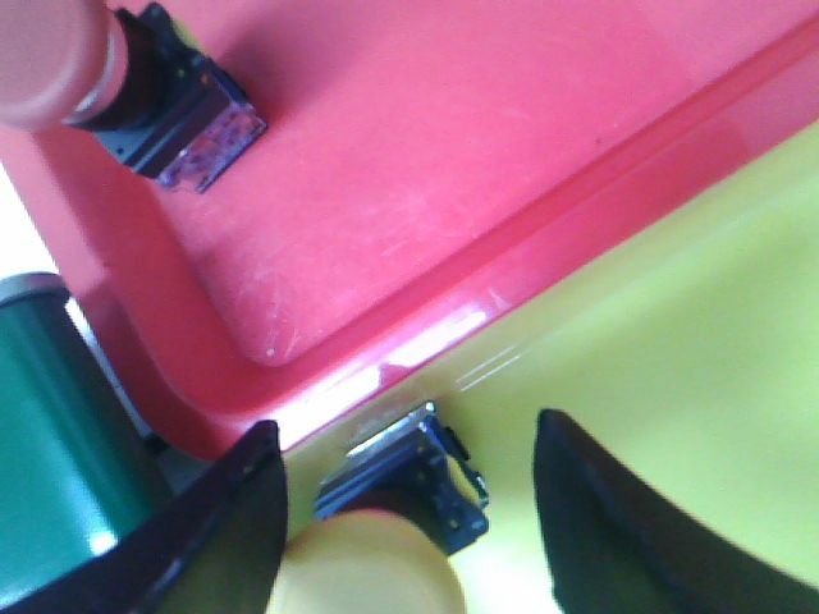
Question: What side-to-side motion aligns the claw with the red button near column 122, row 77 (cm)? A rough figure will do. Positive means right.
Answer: -7

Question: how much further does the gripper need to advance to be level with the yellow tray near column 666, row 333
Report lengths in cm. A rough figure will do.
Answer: 7

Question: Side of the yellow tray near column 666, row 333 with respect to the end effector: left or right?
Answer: right

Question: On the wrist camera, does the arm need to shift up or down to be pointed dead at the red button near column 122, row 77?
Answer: up

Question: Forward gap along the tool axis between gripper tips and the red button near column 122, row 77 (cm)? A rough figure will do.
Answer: 5

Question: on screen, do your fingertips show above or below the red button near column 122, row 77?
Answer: below

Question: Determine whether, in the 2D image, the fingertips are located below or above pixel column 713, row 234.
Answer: below

